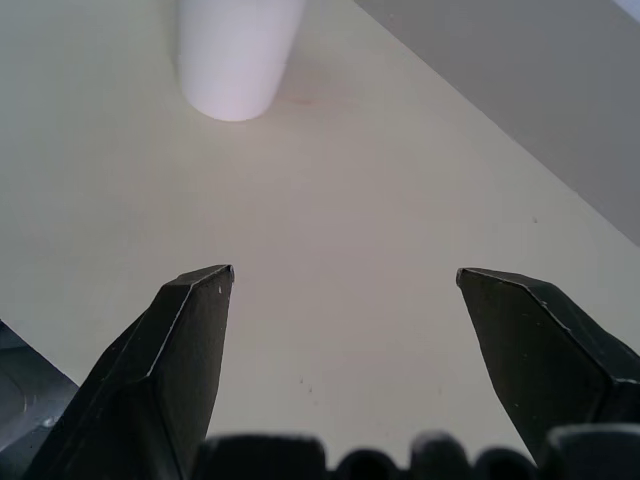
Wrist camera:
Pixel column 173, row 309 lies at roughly 7.1 centimetres from the camera.
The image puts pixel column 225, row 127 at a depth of 30.4 centimetres.
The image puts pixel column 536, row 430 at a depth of 7.2 centimetres.
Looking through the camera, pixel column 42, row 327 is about 21.8 centimetres away.
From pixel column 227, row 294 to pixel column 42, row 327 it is 17.9 centimetres.
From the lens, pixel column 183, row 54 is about 26.1 centimetres away.
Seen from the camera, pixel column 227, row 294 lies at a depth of 10.0 centimetres.
